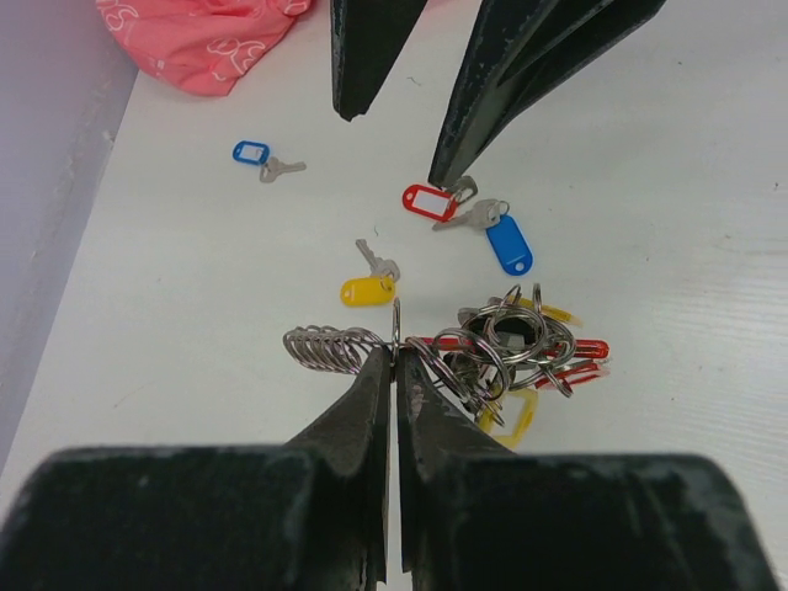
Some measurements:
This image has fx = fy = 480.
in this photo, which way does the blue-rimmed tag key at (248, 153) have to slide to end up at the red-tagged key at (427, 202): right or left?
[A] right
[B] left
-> [A]
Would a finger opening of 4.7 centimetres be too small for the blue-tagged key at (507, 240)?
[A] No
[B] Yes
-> [A]
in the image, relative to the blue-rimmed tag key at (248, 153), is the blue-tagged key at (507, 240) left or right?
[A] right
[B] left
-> [A]
